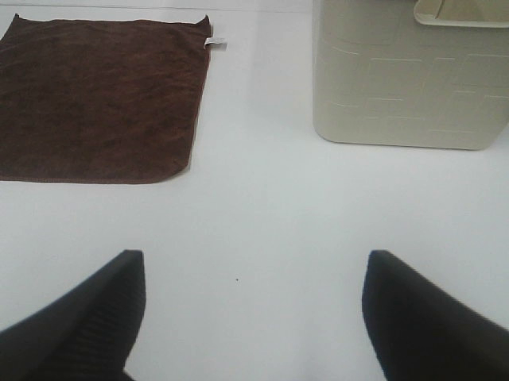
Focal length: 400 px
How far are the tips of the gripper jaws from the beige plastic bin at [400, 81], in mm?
284
